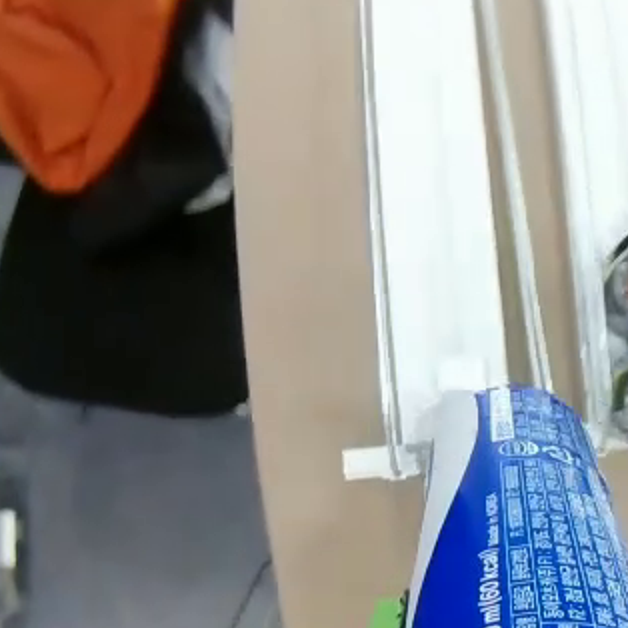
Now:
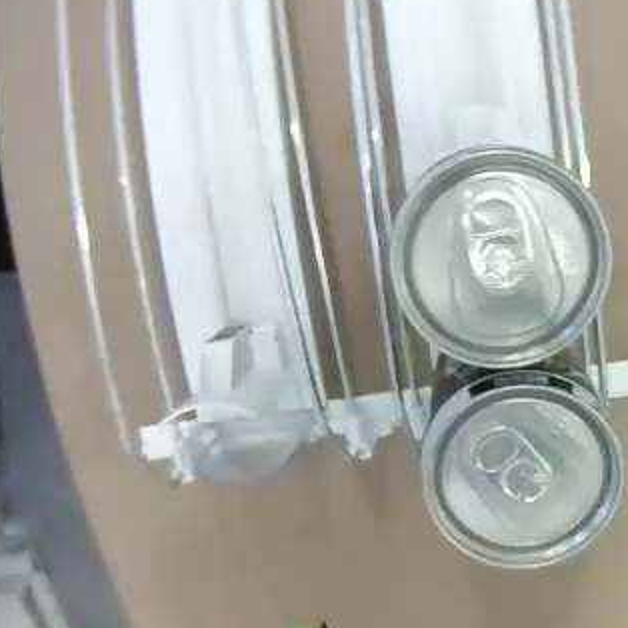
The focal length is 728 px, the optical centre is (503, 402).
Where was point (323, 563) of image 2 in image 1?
hidden
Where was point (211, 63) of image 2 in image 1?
[445, 171]
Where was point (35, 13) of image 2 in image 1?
[291, 113]
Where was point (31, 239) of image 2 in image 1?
[267, 286]
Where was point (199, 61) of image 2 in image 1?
[435, 168]
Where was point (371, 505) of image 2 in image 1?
hidden
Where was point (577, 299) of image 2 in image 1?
out of view
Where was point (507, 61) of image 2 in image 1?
out of view
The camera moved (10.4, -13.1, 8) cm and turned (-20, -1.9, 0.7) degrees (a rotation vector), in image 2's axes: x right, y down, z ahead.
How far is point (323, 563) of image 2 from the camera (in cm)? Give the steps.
Same point in image 1: hidden, so can't triangulate
Depth by eye ~ 36.8 cm
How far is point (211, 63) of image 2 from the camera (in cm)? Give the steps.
Same point in image 1: (445, 171)
Lens distortion: too large to triangulate
Depth by eye ~ 27.8 cm
